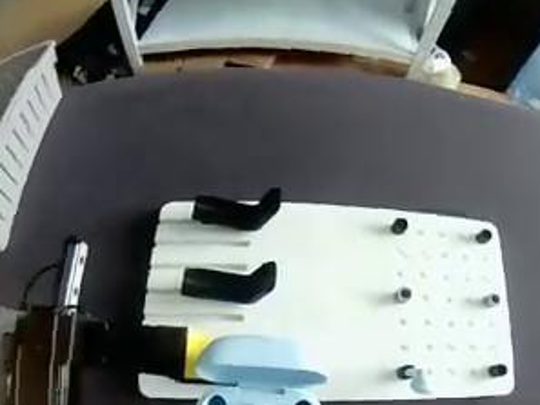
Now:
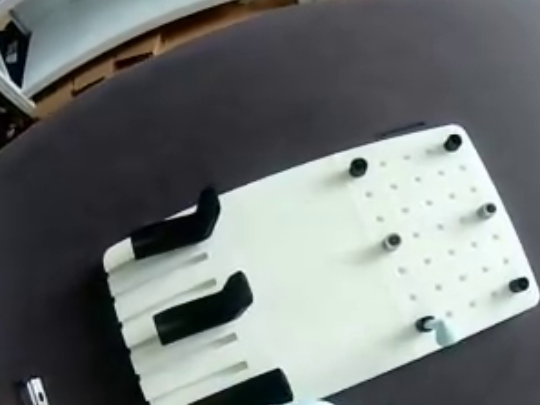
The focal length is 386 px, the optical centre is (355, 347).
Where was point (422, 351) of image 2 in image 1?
[397, 395]
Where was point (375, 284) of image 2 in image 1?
[377, 324]
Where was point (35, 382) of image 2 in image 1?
[82, 246]
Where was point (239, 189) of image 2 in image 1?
[296, 204]
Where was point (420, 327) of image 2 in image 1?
[401, 374]
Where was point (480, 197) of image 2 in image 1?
[490, 288]
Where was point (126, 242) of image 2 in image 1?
[188, 204]
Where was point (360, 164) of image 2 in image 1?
[402, 224]
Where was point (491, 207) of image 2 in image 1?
[496, 299]
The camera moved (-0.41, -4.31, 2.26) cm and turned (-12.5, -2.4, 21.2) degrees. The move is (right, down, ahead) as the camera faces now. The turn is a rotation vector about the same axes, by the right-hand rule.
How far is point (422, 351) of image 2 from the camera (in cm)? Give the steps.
Same point in image 1: (397, 395)
Lens distortion: small
Without the rotation = (397, 395) rotated by (12.5, 2.4, -21.2) degrees = (412, 291)
Disparity in y = 291 - 351 = -60 px
Pixels from centre = 291 - 347 = -56 px
Depth = (focal length × move down - pixels from centre × move ahead) / disparity = (386 × (-4.31) - (-56) × 2.26) / (-60) = (-1663.66 - (-126.56)) / (-60) = -1537.1 / (-60) = 25.6 cm
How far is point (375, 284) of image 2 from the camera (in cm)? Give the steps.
Same point in image 1: (377, 324)
Lens distortion: small
Without the rotation = (377, 324) rotated by (12.5, 2.4, -21.2) degrees = (368, 229)
Disparity in y = 229 - 284 = -55 px
Pixels from centre = 229 - 347 = -118 px
Depth = (focal length × move down - pixels from centre × move ahead) / disparity = (386 × (-4.31) - (-118) × 2.26) / (-55) = (-1663.66 - (-266.68)) / (-55) = -1396.98 / (-55) = 25.4 cm
